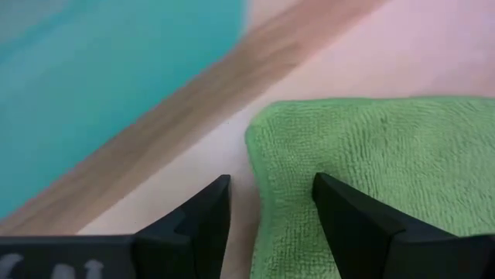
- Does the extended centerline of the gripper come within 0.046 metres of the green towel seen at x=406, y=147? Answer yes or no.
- No
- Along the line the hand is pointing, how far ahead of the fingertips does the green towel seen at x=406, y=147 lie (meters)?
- ~0.007 metres
